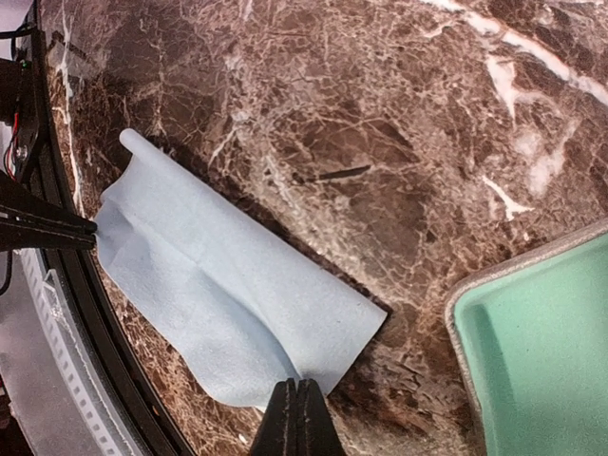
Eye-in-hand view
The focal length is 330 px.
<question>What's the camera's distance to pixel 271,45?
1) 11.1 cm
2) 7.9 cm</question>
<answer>1</answer>
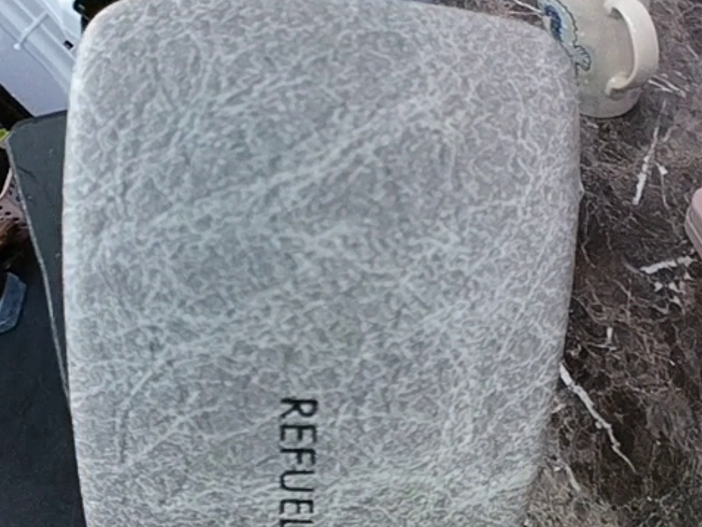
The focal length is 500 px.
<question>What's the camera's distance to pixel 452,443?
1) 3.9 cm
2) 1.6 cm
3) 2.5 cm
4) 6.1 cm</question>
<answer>4</answer>
